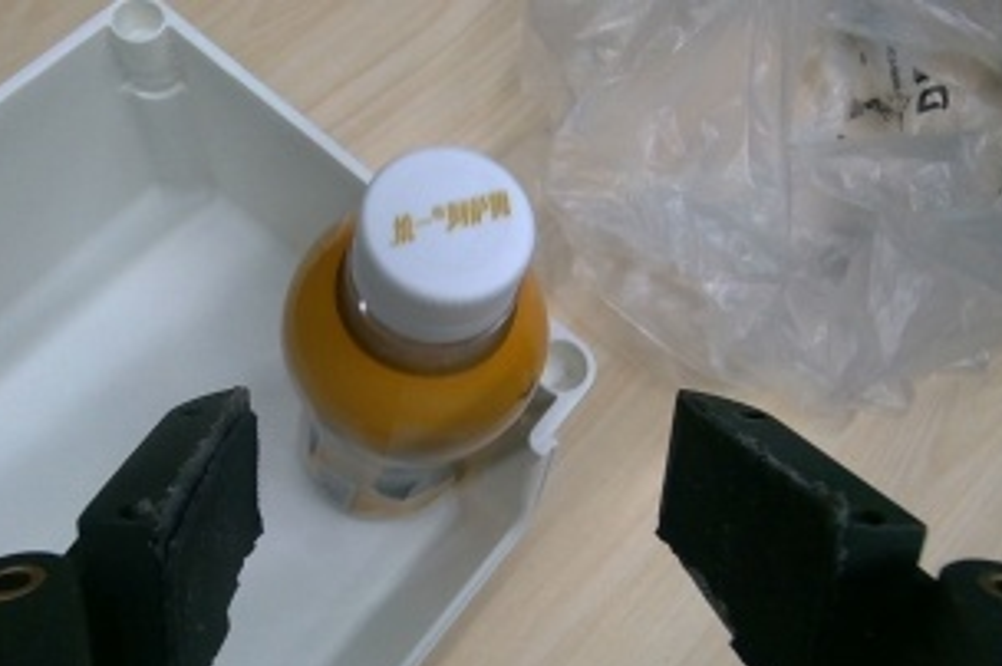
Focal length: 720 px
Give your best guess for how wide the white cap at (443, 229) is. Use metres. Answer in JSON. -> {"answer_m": 0.028}
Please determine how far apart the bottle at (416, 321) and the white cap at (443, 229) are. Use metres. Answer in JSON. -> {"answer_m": 0.016}
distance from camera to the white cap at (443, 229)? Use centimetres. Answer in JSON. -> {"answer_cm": 11.6}
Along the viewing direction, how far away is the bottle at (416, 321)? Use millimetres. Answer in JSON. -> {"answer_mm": 121}
